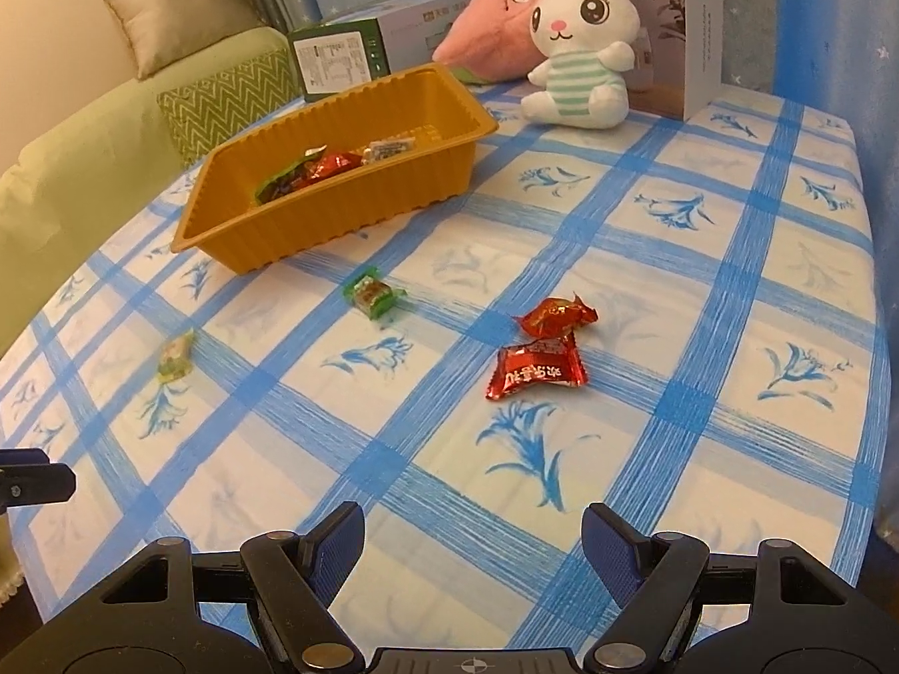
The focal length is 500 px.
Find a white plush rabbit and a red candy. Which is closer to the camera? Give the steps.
White plush rabbit: pixel (583, 26), depth ≈ 35.9 cm
Red candy: pixel (550, 360), depth ≈ 26.3 cm
Compare the depths: 26.3 < 35.9
Answer: red candy
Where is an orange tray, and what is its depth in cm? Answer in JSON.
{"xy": [424, 104], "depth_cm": 46.9}
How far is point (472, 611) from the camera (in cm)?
20.4
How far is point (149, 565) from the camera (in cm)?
7.3
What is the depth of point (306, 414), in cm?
28.8
